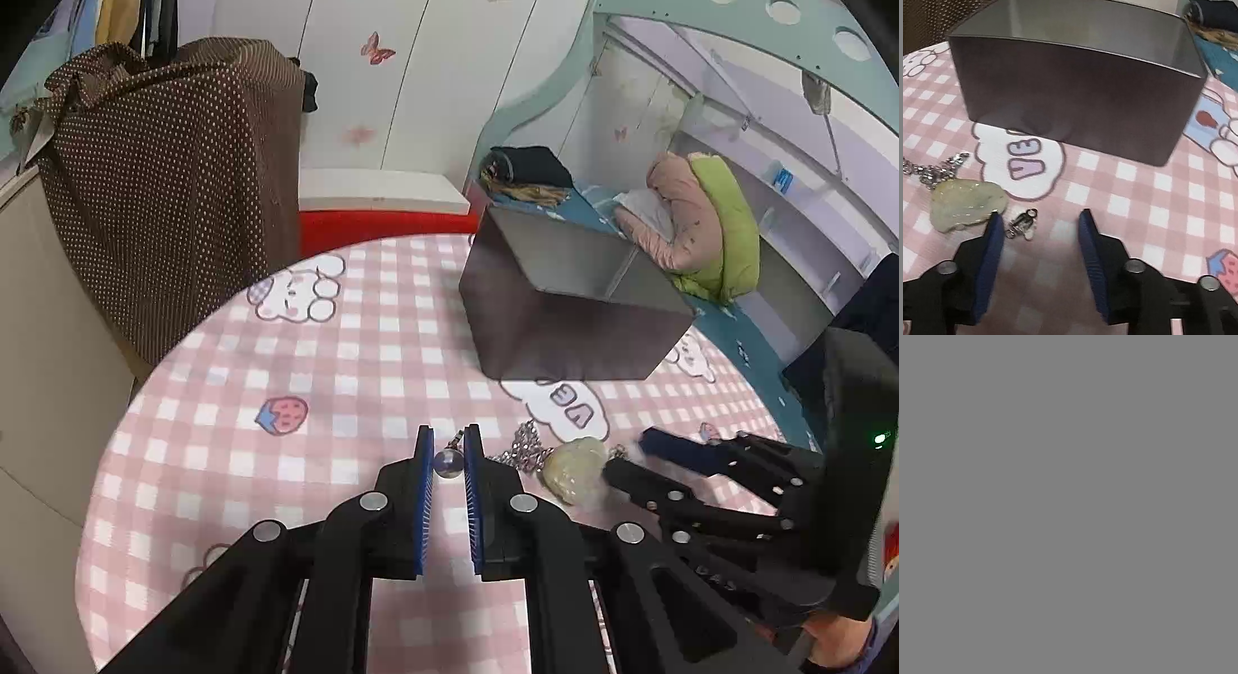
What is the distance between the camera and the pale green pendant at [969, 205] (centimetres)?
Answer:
It's about 12.6 centimeters away.
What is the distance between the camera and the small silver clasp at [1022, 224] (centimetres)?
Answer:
Depth: 12.7 centimeters.
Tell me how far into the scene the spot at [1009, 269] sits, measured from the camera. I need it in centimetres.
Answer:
11.3 centimeters from the camera.
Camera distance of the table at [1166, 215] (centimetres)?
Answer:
13.6 centimeters, roughly.
